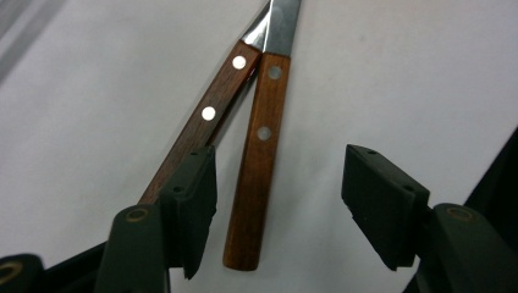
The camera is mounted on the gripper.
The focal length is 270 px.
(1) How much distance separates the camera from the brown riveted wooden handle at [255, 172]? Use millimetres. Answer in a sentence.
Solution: From the lens, the brown riveted wooden handle at [255, 172] is about 118 millimetres away.
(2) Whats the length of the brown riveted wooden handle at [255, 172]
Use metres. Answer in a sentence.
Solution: At full length, the brown riveted wooden handle at [255, 172] measures close to 0.10 metres.
